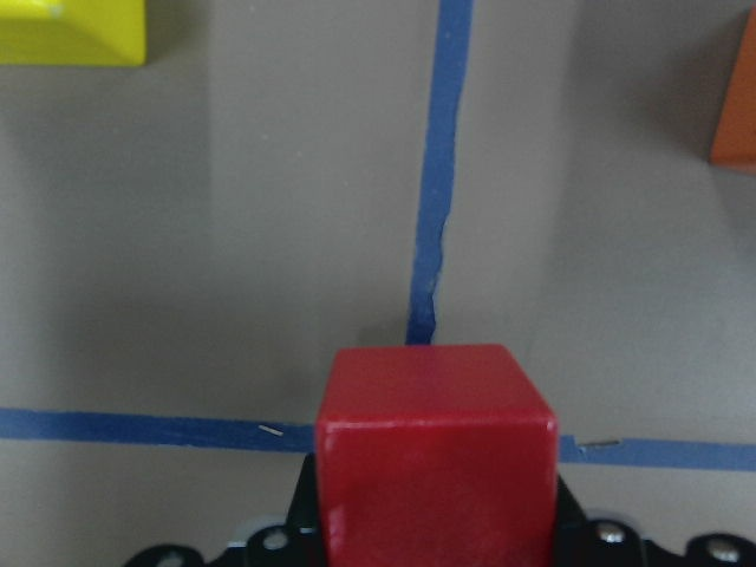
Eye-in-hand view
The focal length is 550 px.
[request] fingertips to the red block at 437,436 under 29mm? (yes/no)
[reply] no
